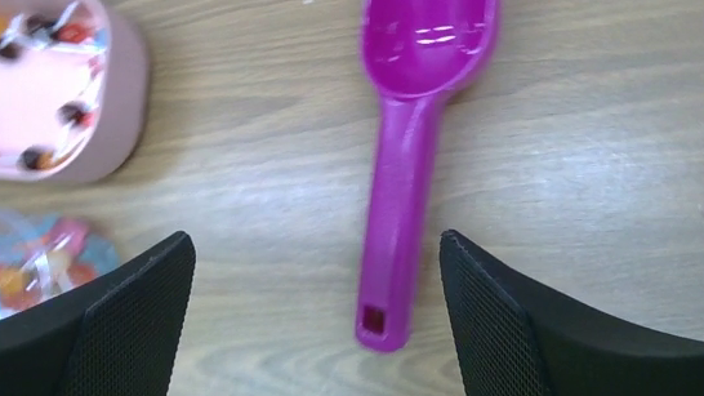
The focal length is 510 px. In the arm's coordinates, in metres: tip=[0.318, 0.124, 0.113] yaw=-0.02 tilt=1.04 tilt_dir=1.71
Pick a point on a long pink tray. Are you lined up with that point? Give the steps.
Long pink tray: at (9, 105)
Spot straight below the gripper: (367, 244)
Offset right in the picture ≈ -0.226 m
Offset up in the picture ≈ 0.088 m
Picture right, in the arm's axes = (cos(yaw), sin(yaw)) = (cos(-0.02), sin(-0.02)) = (1.000, -0.020)
Picture up, in the arm's axes = (-sin(yaw), cos(yaw)) = (0.020, 1.000)
Move = offset right * picture right + offset up * picture up = -0.226 * (1.000, -0.020) + 0.088 * (0.020, 1.000) = (-0.224, 0.093) m
New position = tip + move = (0.318, 0.124) + (-0.224, 0.093) = (0.094, 0.217) m
Distance to move = sqrt((-0.224)^2 + 0.093^2) = 0.243 m
Lined up (within 0.02 m)? 0.243 >= 0.02, so no
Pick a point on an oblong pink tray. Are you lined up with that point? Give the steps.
Oblong pink tray: at (112, 139)
Spot straight below the gripper: (367, 244)
Offset right in the picture ≈ -0.133 m
Offset up in the picture ≈ 0.055 m
Picture right, in the arm's axes = (cos(yaw), sin(yaw)) = (cos(-0.02), sin(-0.02)) = (1.000, -0.020)
Picture up, in the arm's axes = (-sin(yaw), cos(yaw)) = (0.020, 1.000)
Move = offset right * picture right + offset up * picture up = -0.133 * (1.000, -0.020) + 0.055 * (0.020, 1.000) = (-0.132, 0.058) m
New position = tip + move = (0.318, 0.124) + (-0.132, 0.058) = (0.186, 0.182) m
Distance to move = sqrt((-0.132)^2 + 0.058^2) = 0.144 m
Lined up (within 0.02 m)? 0.144 >= 0.02, so no
